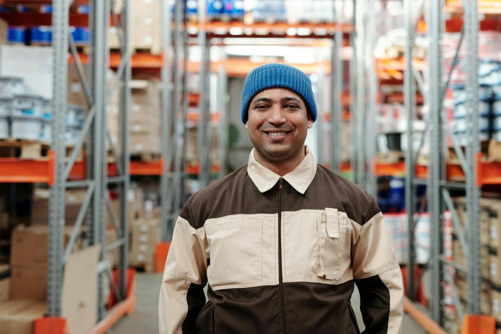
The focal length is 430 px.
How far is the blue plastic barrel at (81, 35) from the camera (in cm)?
571.5
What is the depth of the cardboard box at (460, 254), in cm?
421.9
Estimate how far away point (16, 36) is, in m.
5.363
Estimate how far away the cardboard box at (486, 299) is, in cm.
372.7
